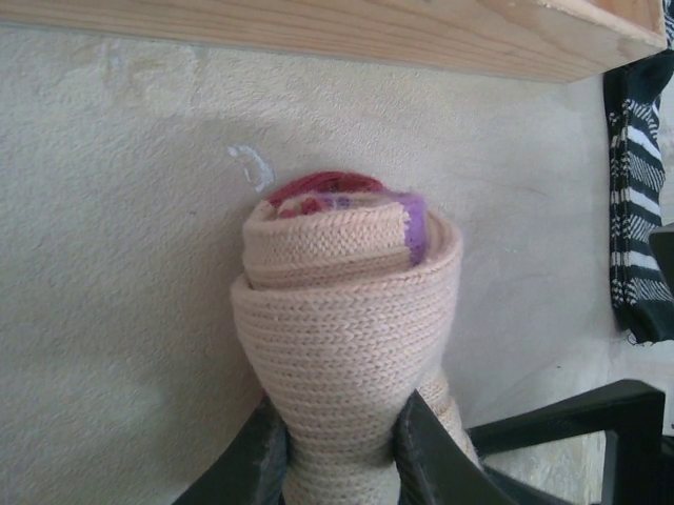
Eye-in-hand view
Q: What's the depth to the peach sock at (342, 305)?
A: 3.7 in
B: 2.6 in
A: B
Q: What's the depth to the striped sock at (637, 210)?
A: 5.2 in
B: 11.1 in
A: B
Q: What's the depth to pixel (653, 435)?
A: 7.2 in
B: 4.6 in
A: B
Q: What's the depth to pixel (123, 449)?
A: 6.6 in
B: 3.5 in
A: B
Q: What's the depth to pixel (306, 108)?
A: 3.4 in
B: 5.0 in
A: B
Q: What's the depth to pixel (58, 39)?
A: 2.4 in
B: 1.2 in
C: 3.4 in
D: 1.7 in
A: C
Q: How far away from the viewer does pixel (268, 274) sit?
A: 3.1 in
B: 0.7 in
C: 1.5 in
D: 0.4 in
A: A
Q: In terms of depth, which comes first from the camera: pixel (629, 118) or pixel (317, 79)?
A: pixel (317, 79)
B: pixel (629, 118)
A: A
